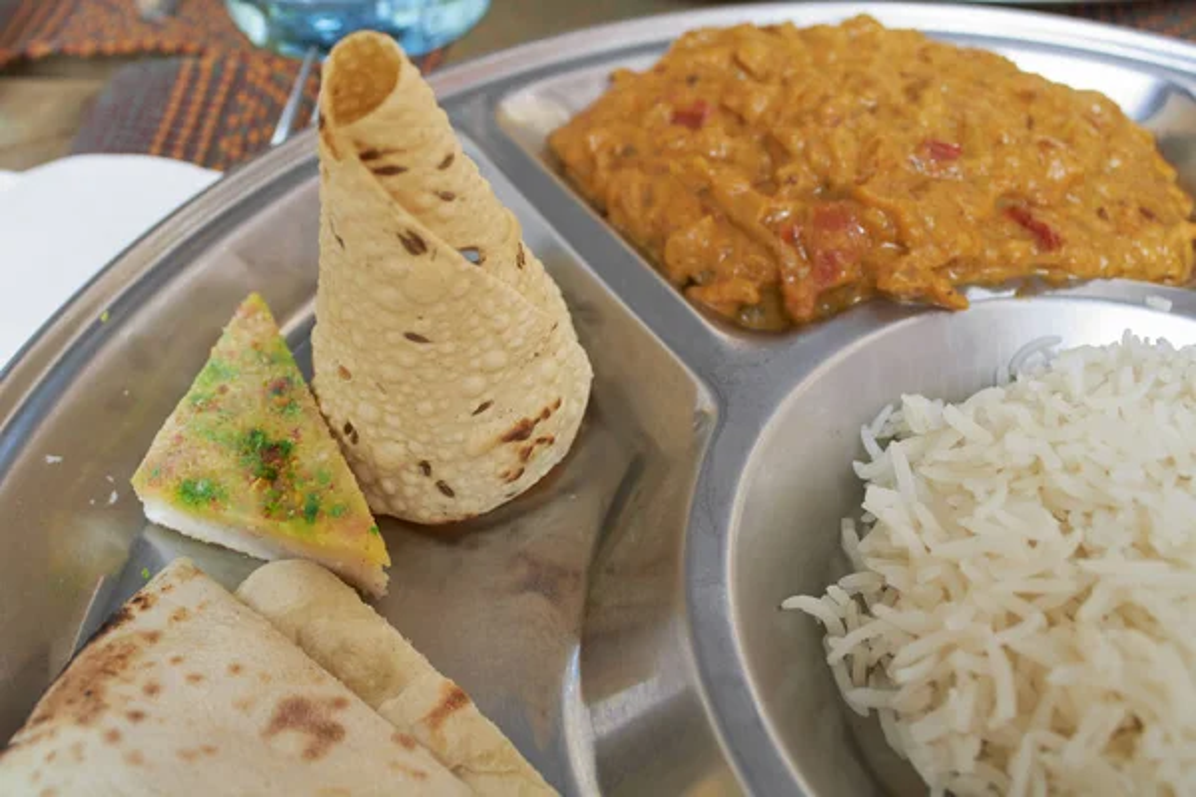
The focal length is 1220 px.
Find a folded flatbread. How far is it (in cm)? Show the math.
Pixel: (429, 307)
Endpoints: (357, 36), (485, 511)
Apparent size = sqrt((485 - 357)^2 + (511 - 36)^2) = 492 px
Physical size ≈ 10.8 cm
Depth = focal length * physical size / apparent size = 1220 * 10.8 / 492 = 26.8 cm
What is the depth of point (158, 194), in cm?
36.5
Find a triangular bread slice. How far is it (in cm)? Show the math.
Pixel: (258, 461)
Endpoints: (202, 373), (369, 592)
Apparent size = sqrt((369 - 202)^2 + (592 - 373)^2) = 275 px
Physical size ≈ 6.4 cm
Depth = focal length * physical size / apparent size = 1220 * 6.4 / 275 = 28.4 cm
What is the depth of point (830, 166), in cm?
33.5
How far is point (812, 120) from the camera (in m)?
0.344
